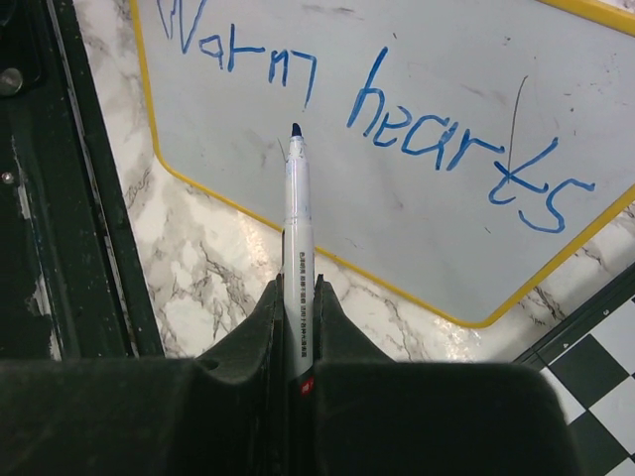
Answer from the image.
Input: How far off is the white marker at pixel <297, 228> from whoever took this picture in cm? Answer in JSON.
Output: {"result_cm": 11.8}
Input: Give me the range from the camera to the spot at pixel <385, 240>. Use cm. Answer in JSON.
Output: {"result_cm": 27.8}
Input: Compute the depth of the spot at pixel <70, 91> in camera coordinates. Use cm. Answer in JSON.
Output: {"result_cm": 39.4}
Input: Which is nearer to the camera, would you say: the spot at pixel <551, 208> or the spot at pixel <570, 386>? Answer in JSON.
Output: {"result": "spot at pixel <551, 208>"}
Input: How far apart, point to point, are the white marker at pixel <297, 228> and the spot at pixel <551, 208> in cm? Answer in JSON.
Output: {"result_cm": 15.8}
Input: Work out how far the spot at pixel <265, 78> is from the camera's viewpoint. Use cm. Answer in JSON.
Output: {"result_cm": 23.3}
